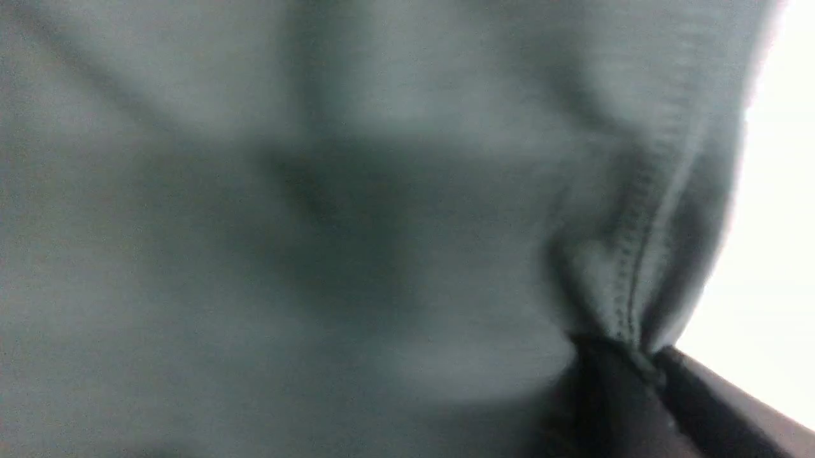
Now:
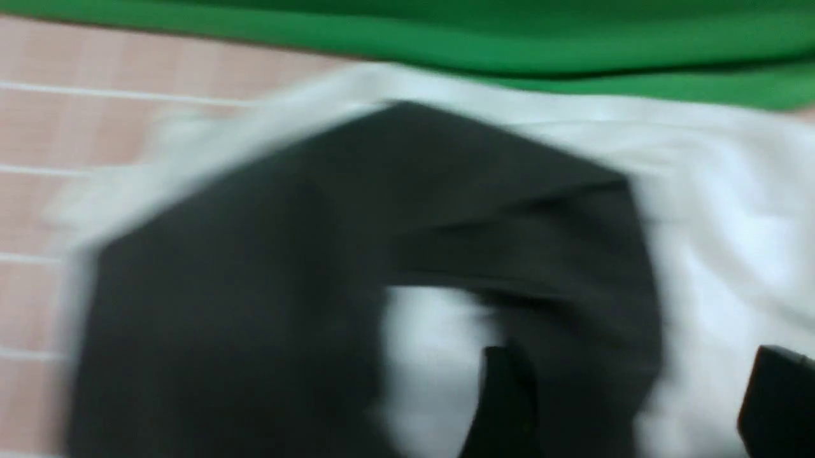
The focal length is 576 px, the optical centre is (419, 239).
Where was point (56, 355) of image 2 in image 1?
out of view
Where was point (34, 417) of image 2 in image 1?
out of view
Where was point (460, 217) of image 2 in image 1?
out of view
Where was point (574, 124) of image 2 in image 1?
out of view
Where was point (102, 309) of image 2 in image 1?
out of view
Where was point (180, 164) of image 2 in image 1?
out of view
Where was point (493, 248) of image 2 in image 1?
out of view
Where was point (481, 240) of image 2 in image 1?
out of view
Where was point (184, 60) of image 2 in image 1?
out of view
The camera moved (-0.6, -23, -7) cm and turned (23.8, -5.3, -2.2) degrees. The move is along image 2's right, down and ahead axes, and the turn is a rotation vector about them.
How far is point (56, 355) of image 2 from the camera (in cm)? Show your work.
Match in image 1: out of view, so can't triangulate
Depth by eye ≈ 24.3 cm
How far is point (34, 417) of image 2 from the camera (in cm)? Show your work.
Match in image 1: out of view, so can't triangulate
Depth by eye ≈ 23.7 cm
